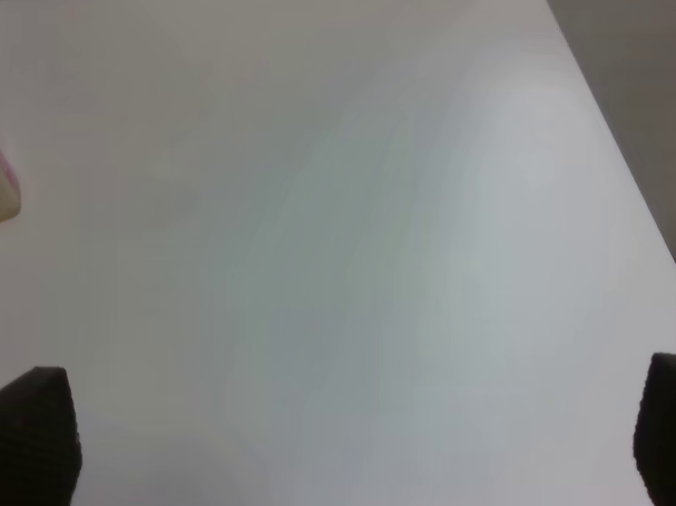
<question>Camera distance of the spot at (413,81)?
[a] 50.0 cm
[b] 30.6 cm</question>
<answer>[a]</answer>
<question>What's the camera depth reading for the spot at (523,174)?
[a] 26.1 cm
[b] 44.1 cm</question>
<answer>[b]</answer>
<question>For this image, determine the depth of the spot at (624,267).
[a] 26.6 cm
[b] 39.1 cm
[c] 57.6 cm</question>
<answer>[b]</answer>
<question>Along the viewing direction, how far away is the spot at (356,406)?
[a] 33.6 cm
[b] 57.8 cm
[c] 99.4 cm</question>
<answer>[a]</answer>
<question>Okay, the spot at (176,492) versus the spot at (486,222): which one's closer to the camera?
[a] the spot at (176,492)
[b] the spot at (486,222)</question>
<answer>[a]</answer>
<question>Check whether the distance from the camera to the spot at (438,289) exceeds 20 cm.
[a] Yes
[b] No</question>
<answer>[a]</answer>
